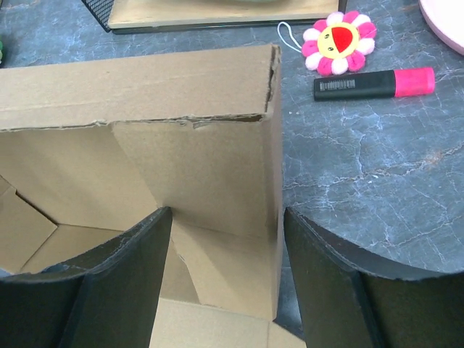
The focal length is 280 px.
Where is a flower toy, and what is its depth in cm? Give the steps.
Position in the image: (338, 41)
Endpoints: (302, 47), (373, 39)
Size in the image = sqrt((373 - 302)^2 + (47 - 39)^2) = 71 px
True size ≈ 6.8 cm
Distance from the camera = focal length * true size / size in the image = 280 * 6.8 / 71 = 26.8 cm
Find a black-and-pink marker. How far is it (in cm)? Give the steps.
Position in the image: (408, 83)
Endpoints: (373, 72), (375, 97)
Size in the image = sqrt((375 - 373)^2 + (97 - 72)^2) = 25 px
True size ≈ 2.4 cm
Distance from the camera = focal length * true size / size in the image = 280 * 2.4 / 25 = 26.9 cm
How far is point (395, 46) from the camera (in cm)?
28.6
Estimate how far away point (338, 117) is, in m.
0.28
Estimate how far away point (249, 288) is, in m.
0.18
